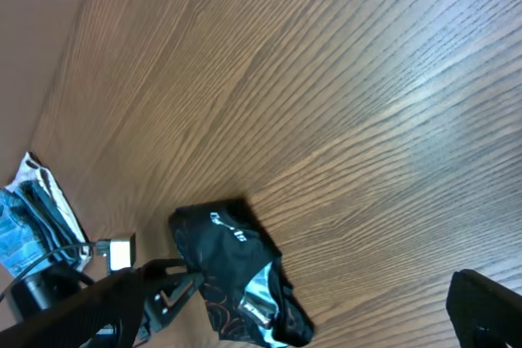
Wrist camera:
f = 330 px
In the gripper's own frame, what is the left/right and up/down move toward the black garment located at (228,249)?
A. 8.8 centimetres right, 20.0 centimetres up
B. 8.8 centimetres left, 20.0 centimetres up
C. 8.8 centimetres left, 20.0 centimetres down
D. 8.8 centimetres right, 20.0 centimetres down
C
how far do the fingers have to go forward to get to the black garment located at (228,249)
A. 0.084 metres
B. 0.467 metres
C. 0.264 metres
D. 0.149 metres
C
